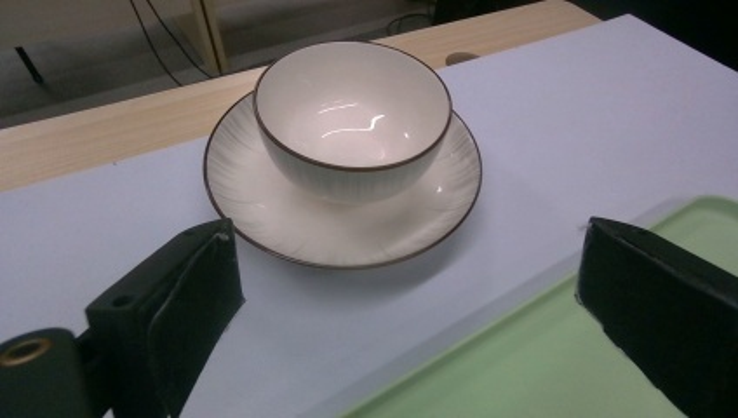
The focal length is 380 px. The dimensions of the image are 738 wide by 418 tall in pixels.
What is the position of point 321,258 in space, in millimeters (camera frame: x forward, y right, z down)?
(218, -27, 29)

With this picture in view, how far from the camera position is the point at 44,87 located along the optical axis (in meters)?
1.294

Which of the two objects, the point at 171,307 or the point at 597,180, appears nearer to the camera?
the point at 171,307

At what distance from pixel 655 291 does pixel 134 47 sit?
1.807m

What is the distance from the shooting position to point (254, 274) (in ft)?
0.726

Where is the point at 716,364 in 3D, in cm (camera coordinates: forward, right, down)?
(6.2, 5.8, 2.6)

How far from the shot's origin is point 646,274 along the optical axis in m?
0.072

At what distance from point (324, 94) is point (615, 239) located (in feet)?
0.693

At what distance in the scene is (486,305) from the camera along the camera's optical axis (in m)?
0.221

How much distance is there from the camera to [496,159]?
0.294 meters

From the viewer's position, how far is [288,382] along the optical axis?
0.188 metres

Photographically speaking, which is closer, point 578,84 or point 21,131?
point 21,131

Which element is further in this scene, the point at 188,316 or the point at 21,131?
the point at 21,131

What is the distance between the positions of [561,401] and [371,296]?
11.0 cm

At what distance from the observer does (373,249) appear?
22.8cm

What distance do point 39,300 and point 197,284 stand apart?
0.197m

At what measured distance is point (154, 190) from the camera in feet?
0.832
